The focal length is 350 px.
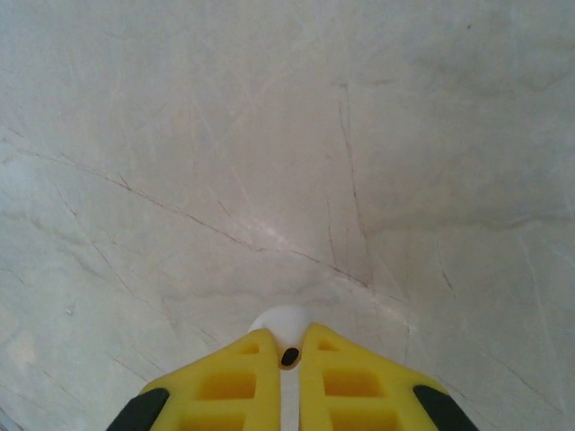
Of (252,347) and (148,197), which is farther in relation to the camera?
(148,197)

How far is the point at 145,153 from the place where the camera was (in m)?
0.129

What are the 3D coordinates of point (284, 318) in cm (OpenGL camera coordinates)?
(0.0, -2.6, -8.9)

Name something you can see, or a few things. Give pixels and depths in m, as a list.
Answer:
- white earbud [279, 321]: 0.088 m

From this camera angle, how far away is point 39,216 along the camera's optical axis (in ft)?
0.559

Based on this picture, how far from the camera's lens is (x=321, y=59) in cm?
9.3

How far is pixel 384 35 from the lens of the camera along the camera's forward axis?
8.5 centimetres

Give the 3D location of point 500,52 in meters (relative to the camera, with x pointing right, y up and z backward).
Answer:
(0.048, 0.036, -0.077)

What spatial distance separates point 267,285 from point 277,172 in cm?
4.1

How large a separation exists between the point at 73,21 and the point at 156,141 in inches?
2.03

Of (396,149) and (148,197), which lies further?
(148,197)

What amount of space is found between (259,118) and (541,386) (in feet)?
0.359

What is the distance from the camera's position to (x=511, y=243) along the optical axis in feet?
0.288

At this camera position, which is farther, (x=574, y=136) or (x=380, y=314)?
(x=380, y=314)

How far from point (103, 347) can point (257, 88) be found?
6.22 inches

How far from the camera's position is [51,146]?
0.491ft

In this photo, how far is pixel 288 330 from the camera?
8.7cm

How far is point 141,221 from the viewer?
0.141 metres
